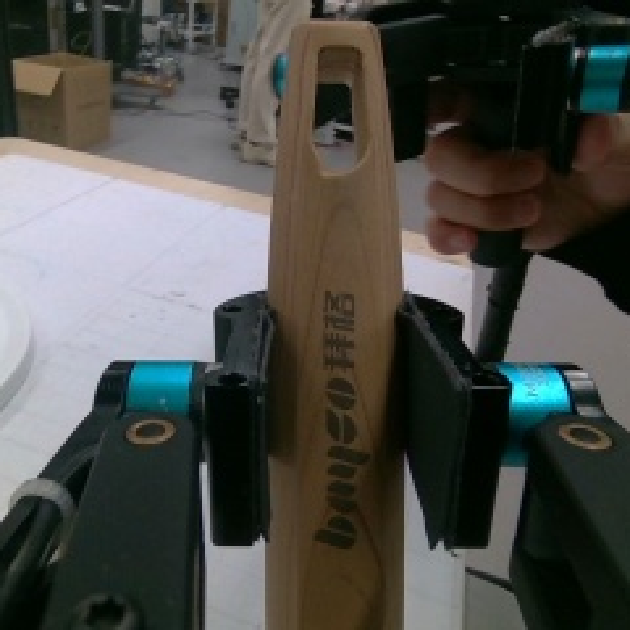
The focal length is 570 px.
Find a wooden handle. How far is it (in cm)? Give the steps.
Pixel: (334, 326)
Edges: (276, 325), (395, 325)
Size in pixels = 395 - 276 = 119 px
Actual size ≈ 1.7 cm
Depth = focal length · actual size / size in pixels = 570 · 1.7 / 119 = 8.1 cm
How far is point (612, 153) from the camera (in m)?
0.22
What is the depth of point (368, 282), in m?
0.08
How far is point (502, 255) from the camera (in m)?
0.25
